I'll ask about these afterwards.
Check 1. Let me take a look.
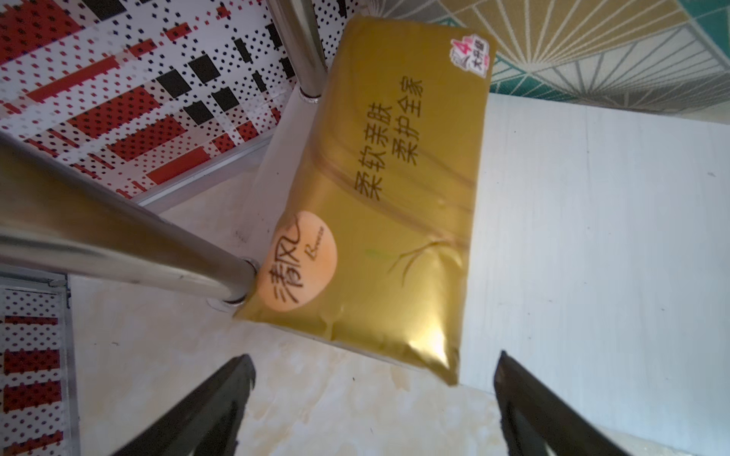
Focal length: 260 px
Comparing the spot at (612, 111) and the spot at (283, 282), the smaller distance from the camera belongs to the spot at (283, 282).
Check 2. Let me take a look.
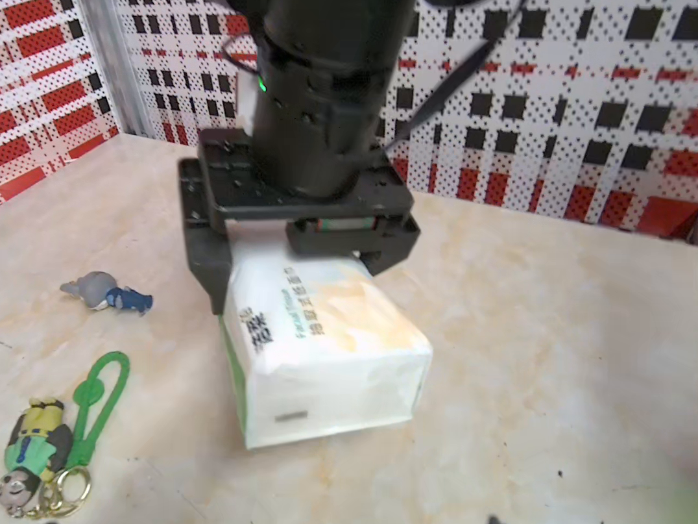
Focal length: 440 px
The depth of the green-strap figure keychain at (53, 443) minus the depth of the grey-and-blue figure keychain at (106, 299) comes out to -10.3 cm.
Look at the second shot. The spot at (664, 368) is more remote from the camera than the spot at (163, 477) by 7.5 cm.
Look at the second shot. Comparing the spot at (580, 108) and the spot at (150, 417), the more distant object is the spot at (580, 108).
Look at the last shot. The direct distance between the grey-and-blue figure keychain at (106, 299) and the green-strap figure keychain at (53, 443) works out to 13.1 cm.
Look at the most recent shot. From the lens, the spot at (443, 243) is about 41.5 cm away.
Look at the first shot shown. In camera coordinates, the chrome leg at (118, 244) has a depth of 8.4 cm.
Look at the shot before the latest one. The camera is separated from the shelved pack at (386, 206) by 9.1 cm.
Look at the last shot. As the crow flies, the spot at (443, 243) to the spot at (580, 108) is 17.4 cm.
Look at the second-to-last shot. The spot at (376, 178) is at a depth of 9.5 cm.
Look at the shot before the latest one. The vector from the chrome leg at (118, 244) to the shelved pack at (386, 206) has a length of 9.0 cm.
